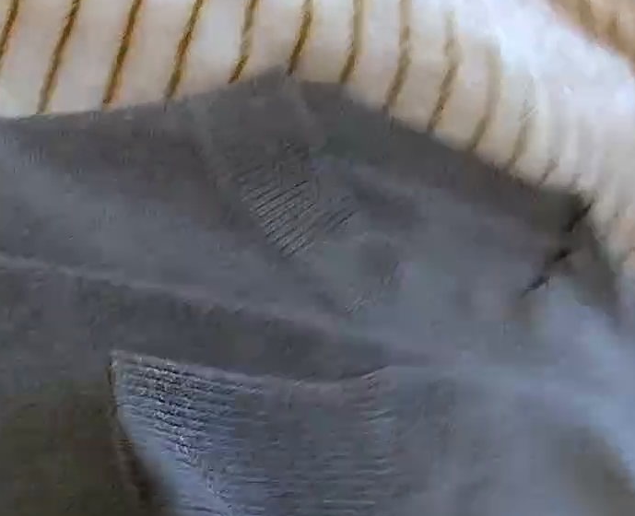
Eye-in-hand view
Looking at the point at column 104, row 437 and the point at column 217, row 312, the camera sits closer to the point at column 104, row 437.
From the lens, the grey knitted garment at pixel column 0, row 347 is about 11.8 cm away.
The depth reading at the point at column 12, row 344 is 12.0 cm.
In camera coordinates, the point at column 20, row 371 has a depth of 11.8 cm.
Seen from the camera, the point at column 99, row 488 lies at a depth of 11.3 cm.
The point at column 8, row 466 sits 10.7 cm from the camera.
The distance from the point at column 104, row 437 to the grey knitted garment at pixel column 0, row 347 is 3.4 cm.
